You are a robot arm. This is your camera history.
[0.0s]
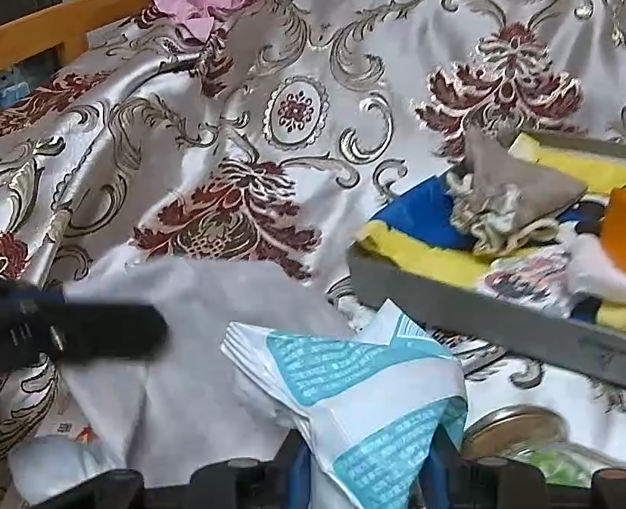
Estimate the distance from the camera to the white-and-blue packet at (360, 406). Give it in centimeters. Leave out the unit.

13.1

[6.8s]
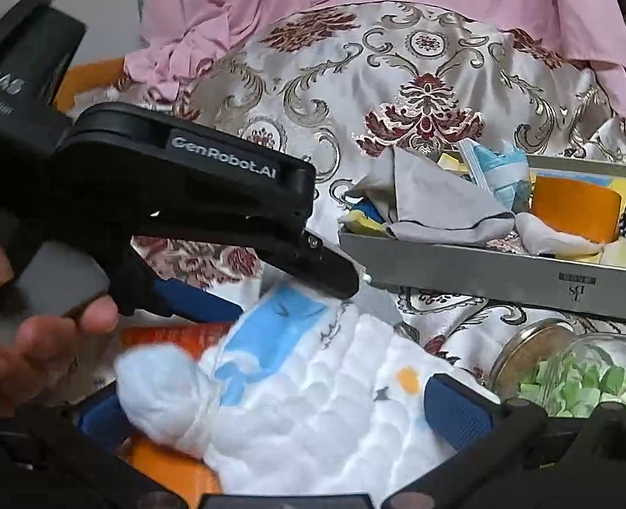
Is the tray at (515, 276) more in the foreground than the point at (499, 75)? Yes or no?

Yes.

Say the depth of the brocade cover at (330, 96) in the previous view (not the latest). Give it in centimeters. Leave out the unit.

54.6

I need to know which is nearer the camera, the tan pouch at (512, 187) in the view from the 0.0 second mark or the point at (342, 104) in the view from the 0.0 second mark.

tan pouch at (512, 187) in the view from the 0.0 second mark

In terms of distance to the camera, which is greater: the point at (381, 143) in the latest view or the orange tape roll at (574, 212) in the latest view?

point at (381, 143) in the latest view

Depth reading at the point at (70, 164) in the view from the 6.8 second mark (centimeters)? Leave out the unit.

12.1

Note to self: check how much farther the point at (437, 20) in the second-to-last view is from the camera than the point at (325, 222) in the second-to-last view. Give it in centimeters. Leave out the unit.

9.9

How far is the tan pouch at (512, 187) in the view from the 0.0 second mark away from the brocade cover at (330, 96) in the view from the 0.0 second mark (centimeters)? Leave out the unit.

25.4

